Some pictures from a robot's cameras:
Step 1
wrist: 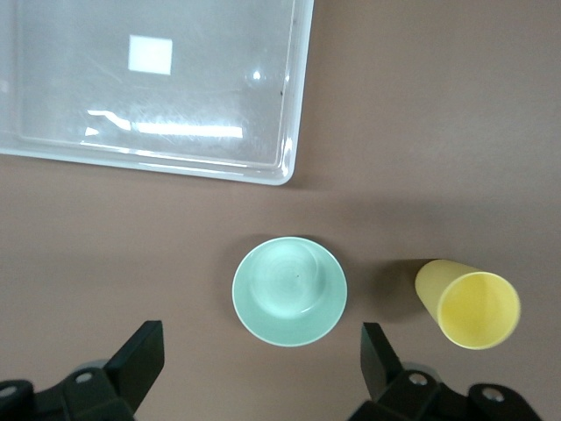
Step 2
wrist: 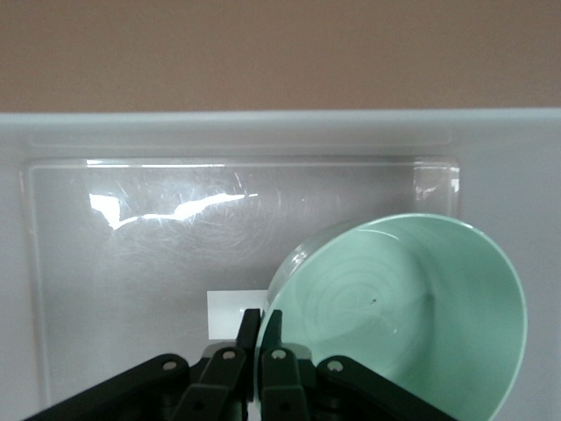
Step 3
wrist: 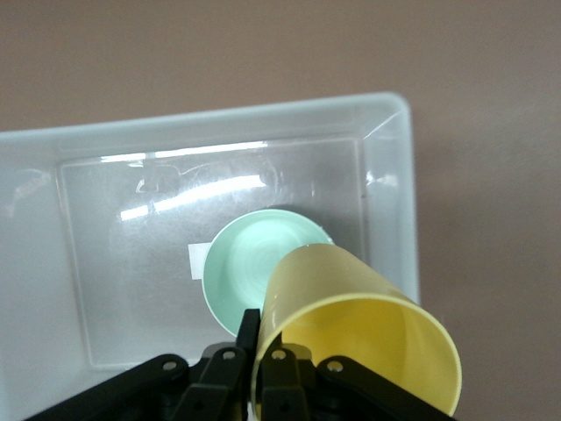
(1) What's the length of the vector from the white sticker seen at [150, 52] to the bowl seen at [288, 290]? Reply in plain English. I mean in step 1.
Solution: My estimate is 303mm.
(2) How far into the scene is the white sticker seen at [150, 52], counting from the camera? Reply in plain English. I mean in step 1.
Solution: Its depth is about 360mm.
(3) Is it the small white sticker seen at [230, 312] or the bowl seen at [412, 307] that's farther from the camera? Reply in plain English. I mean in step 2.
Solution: The small white sticker.
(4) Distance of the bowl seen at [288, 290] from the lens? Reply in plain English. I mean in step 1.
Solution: The depth is 397mm.
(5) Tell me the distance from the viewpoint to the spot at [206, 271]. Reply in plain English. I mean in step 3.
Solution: The depth is 296mm.
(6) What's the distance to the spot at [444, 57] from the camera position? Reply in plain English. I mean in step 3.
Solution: It's roughly 307mm from the lens.
